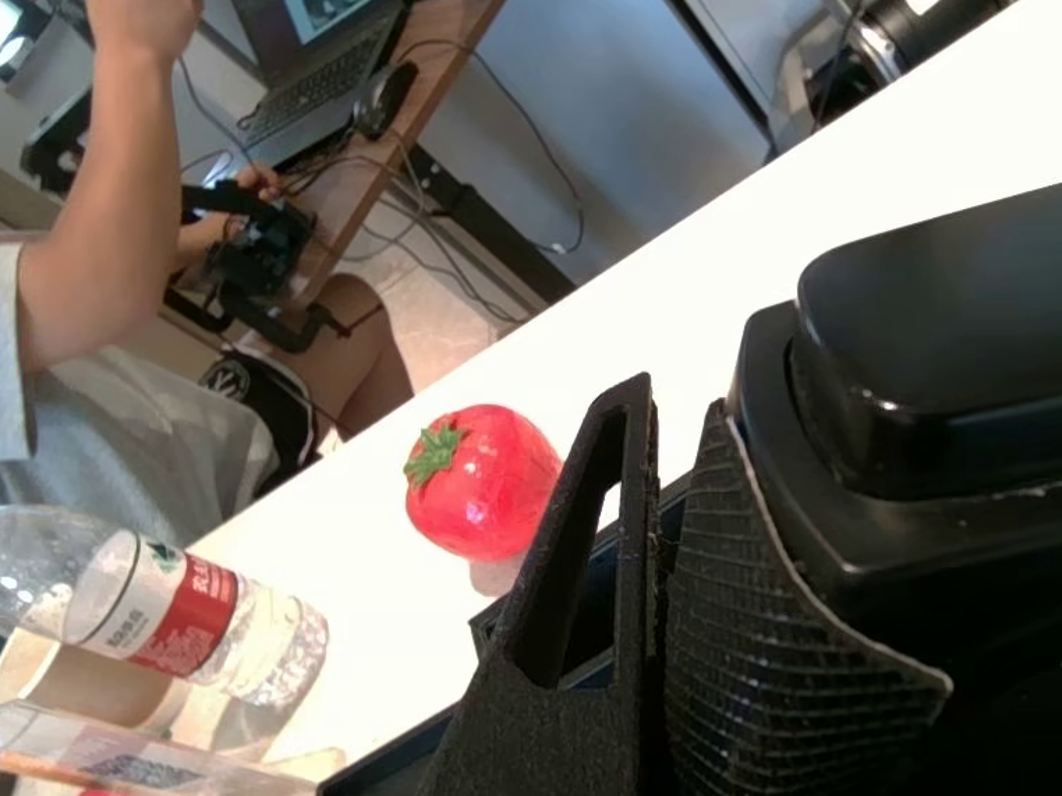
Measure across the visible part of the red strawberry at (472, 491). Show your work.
Actual span ≈ 7.4 cm
Edge pixels: (448, 549), (508, 409)
Span in the image = √((508 - 448)² + (549 - 409)²) = 152 px
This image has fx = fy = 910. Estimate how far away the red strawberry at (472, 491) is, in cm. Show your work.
Depth = focal length × actual span / span in the image = 910 × 7.4 / 152 = 44.3 cm
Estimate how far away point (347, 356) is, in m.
1.208
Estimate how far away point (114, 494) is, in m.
0.928
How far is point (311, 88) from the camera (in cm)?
127.0
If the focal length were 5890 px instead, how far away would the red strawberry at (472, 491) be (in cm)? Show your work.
Depth = focal length × actual span / span in the image = 5890 × 7.4 / 152 = 286.8 cm
